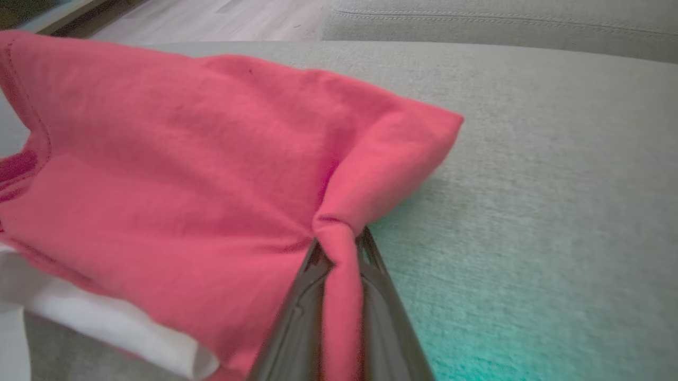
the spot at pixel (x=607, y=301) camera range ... 8.5 cm.
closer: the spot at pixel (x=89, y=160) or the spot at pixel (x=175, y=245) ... The spot at pixel (x=175, y=245).
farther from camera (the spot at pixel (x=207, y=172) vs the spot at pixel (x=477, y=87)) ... The spot at pixel (x=477, y=87).
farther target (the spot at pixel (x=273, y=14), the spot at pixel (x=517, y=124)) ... The spot at pixel (x=273, y=14).
